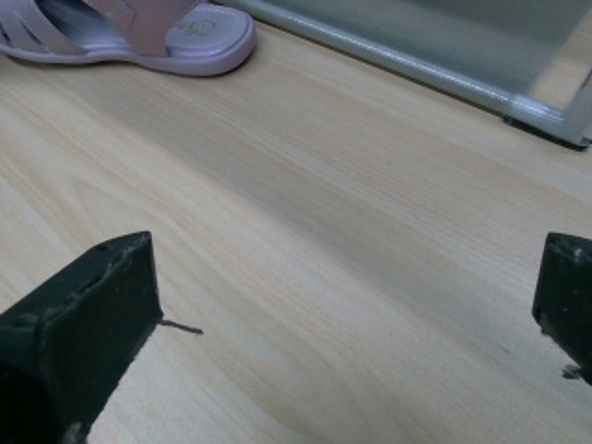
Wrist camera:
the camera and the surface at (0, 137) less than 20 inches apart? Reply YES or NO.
YES.
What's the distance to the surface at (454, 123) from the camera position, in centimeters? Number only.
19.4
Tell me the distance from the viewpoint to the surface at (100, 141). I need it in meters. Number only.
0.214
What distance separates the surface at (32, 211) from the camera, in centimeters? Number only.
19.3
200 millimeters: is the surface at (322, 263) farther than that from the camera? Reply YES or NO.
NO.
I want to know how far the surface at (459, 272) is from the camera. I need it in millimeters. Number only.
152
